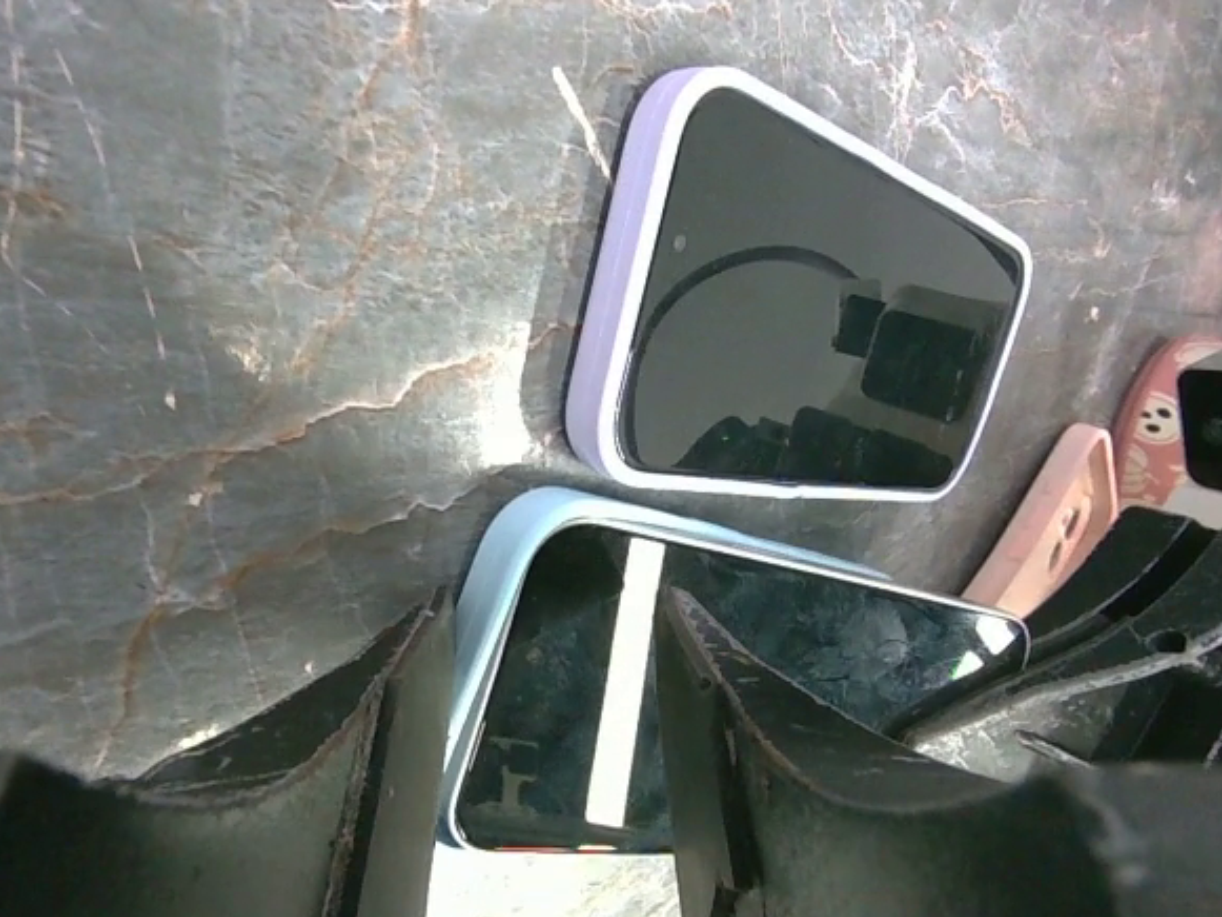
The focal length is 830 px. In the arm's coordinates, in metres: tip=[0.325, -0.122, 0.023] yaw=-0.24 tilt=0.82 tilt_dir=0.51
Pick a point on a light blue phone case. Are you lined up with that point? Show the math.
Light blue phone case: at (476, 632)
Where the gripper would land, going straight down: (547, 606)
Error right in the image ≈ -0.013 m
Error up in the image ≈ -0.002 m
Image right, in the arm's axes = (cos(yaw), sin(yaw)) = (cos(-0.24), sin(-0.24)) = (0.971, -0.238)
Image up, in the arm's axes = (-sin(yaw), cos(yaw)) = (0.238, 0.971)
Move = error right × image right + error up × image up = -0.013 × (0.971, -0.238) + (-0.002) × (0.238, 0.971) = (-0.013, 0.001) m
Target = tip + move = (0.325, -0.122) + (-0.013, 0.001) = (0.312, -0.121) m
Length of the move = √((-0.013)² + 0.001²) = 0.013 m
Lined up (within 0.02 m)? 0.013 < 0.02, so yes
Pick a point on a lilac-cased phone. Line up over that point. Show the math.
Lilac-cased phone: at (806, 295)
Where the gripper would land, going straight down: (547, 606)
Error right in the image ≈ 0.068 m
Error up in the image ≈ 0.052 m
Image right, in the arm's axes = (cos(yaw), sin(yaw)) = (cos(-0.24), sin(-0.24)) = (0.971, -0.238)
Image up, in the arm's axes = (-sin(yaw), cos(yaw)) = (0.238, 0.971)
Move = error right × image right + error up × image up = 0.068 × (0.971, -0.238) + 0.052 × (0.238, 0.971) = (0.078, 0.034) m
Target = tip + move = (0.325, -0.122) + (0.078, 0.034) = (0.403, -0.088) m
Length of the move = √(0.078² + 0.034²) = 0.085 m
Lined up before moving (within 0.02 m)? 0.085 ≥ 0.02, so no
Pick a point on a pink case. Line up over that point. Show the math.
Pink case: at (1058, 505)
Where the gripper would land, going straight down: (547, 606)
Error right in the image ≈ 0.237 m
Error up in the image ≈ -0.036 m, after correcting for the viewing angle (in raw pixels, the point is above the landing spot)
Image right, in the arm's axes = (cos(yaw), sin(yaw)) = (cos(-0.24), sin(-0.24)) = (0.971, -0.238)
Image up, in the arm's axes = (-sin(yaw), cos(yaw)) = (0.238, 0.971)
Move = error right × image right + error up × image up = 0.237 × (0.971, -0.238) + (-0.036) × (0.238, 0.971) = (0.222, -0.091) m
Target = tip + move = (0.325, -0.122) + (0.222, -0.091) = (0.547, -0.213) m
Length of the move = √(0.222² + (-0.091)²) = 0.240 m
Lined up before moving (within 0.02 m)? 0.240 ≥ 0.02, so no
